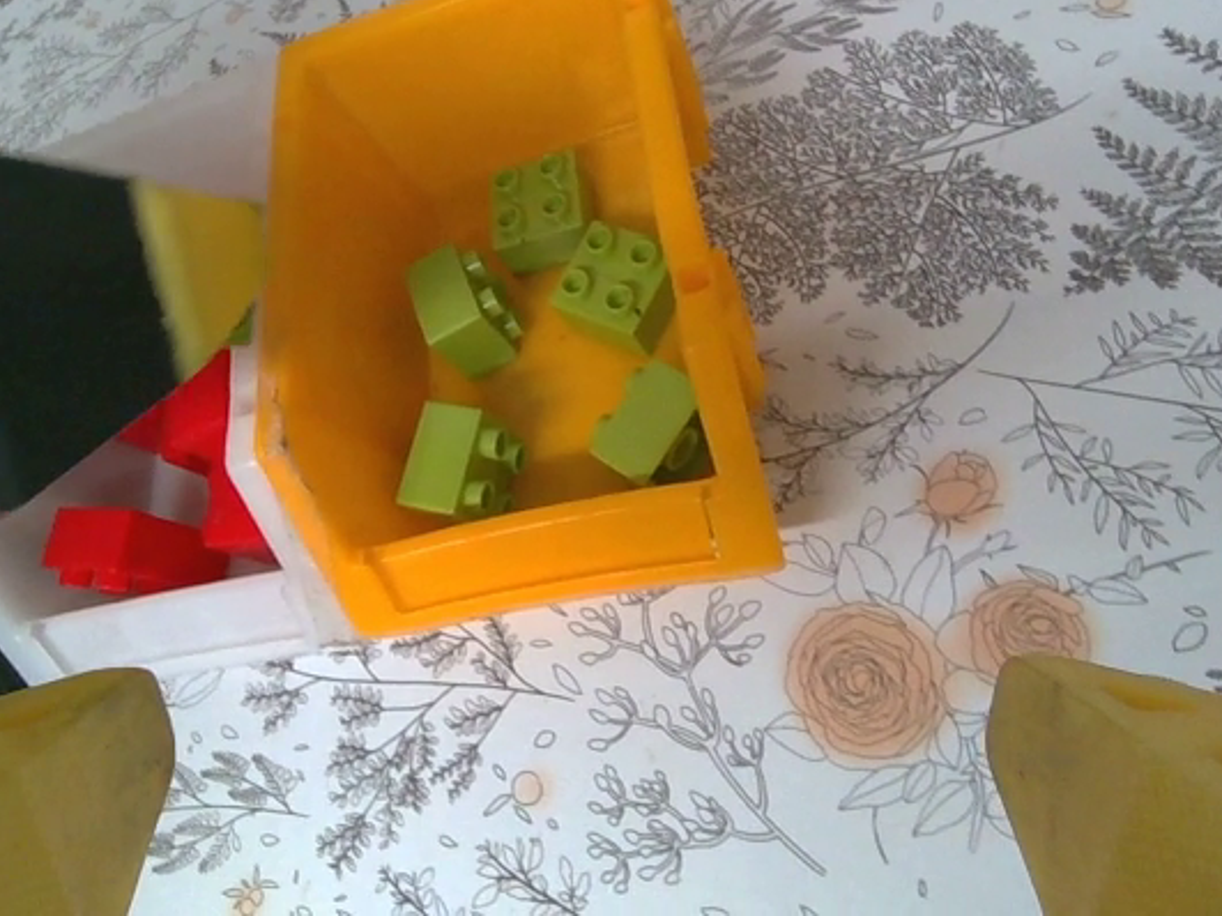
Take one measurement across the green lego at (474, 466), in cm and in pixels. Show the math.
Physical span: about 3.2 cm
Edge pixels: (410, 449), (512, 477)
Apparent span = sqrt((512 - 410)^2 + (477 - 449)^2) = 106 px
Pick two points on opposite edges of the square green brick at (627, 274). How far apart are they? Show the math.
Physical span: about 3.4 cm
Edge pixels: (596, 336), (646, 238)
Apparent span = sqrt((646 - 596)^2 + (336 - 238)^2) = 110 px
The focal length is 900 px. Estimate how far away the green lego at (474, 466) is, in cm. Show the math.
Distance = focal length * physical span / apparent span = 900 * 3.2 / 106 = 27.2 cm
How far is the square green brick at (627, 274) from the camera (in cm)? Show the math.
Distance = focal length * physical span / apparent span = 900 * 3.4 / 110 = 27.8 cm
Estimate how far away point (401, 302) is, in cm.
30.2
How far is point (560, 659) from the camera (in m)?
0.261
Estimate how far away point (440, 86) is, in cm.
29.3
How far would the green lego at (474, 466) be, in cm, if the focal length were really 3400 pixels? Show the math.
Distance = focal length * physical span / apparent span = 3400 * 3.2 / 106 = 102.6 cm
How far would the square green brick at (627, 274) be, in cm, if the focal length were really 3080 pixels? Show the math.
Distance = focal length * physical span / apparent span = 3080 * 3.4 / 110 = 95.2 cm
